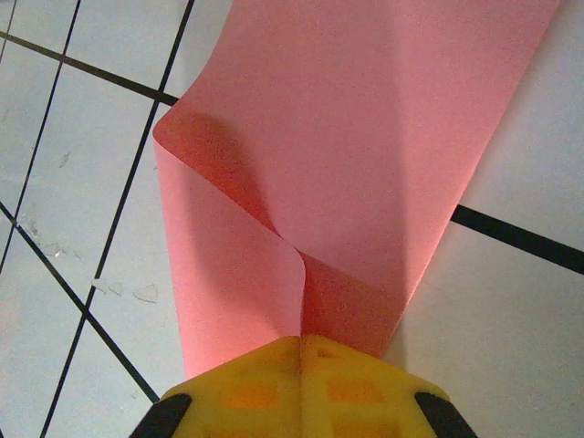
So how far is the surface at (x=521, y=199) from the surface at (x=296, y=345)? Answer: 0.057 m
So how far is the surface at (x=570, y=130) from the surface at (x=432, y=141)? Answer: 0.025 m
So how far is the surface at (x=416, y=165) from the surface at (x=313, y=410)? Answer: 0.056 m
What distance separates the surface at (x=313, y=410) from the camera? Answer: 0.058 m
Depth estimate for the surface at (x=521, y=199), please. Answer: 0.073 m
